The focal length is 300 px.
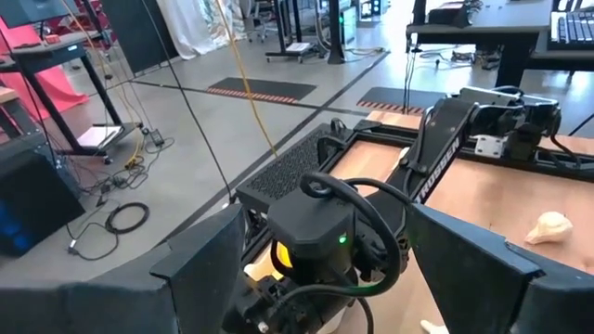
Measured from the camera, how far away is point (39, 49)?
2.154 meters

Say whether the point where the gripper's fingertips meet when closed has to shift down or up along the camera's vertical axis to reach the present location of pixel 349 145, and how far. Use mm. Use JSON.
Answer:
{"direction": "up", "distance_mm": 83}

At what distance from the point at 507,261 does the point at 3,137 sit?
2948 millimetres

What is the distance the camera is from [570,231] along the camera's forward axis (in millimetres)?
457

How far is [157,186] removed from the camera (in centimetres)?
224.2

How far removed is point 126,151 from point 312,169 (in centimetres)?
225.6

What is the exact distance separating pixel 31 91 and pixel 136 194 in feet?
4.054

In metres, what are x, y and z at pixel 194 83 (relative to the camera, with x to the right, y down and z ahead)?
(-1.444, -1.197, 4.122)

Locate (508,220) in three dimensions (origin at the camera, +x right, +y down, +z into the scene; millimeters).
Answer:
(369, 89, 527)

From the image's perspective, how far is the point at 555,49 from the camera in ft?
3.208

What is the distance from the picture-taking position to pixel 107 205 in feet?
6.957

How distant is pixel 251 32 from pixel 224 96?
234.4 centimetres

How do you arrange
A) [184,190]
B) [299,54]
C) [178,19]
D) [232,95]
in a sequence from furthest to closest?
[178,19] > [299,54] > [232,95] > [184,190]

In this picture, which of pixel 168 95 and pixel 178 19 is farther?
pixel 178 19

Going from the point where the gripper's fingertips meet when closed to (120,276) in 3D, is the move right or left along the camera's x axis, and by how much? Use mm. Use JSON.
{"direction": "left", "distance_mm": 45}

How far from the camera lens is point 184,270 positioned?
0.064 meters

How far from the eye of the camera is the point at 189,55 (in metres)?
5.189

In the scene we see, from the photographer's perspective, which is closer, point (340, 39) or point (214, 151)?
point (214, 151)

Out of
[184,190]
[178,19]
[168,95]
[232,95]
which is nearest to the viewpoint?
[184,190]

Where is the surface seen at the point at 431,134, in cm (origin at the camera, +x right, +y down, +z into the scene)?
(15.2, -4.1, 34.6)

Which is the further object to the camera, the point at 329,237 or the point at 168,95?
the point at 168,95

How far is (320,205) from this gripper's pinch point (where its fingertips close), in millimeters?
130

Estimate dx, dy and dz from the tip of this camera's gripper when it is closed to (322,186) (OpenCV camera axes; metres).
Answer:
(0.008, -0.005, 0.133)

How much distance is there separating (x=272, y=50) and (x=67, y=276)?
13.617ft

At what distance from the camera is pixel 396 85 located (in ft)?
10.546

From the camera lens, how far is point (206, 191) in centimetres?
212.3

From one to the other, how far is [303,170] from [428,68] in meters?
3.007
